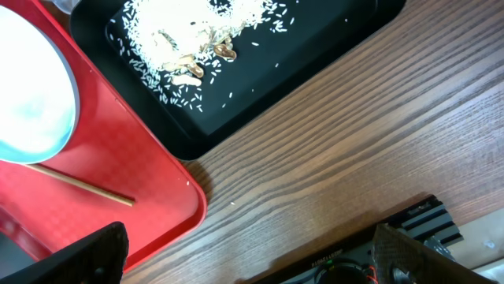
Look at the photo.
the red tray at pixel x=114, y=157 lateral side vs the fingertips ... left
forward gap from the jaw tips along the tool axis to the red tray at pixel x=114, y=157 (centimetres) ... 22.0
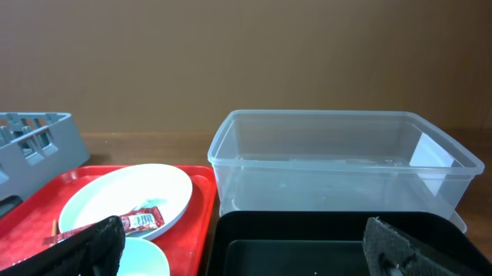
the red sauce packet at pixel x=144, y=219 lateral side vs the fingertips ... left
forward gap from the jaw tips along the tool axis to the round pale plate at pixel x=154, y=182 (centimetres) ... 28.4
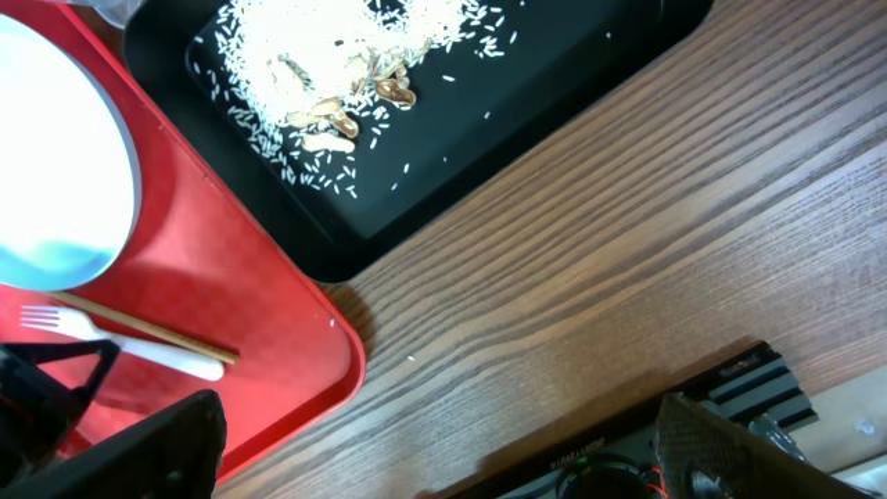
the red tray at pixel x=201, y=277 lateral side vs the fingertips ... left
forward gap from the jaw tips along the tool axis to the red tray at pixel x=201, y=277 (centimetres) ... 22.1
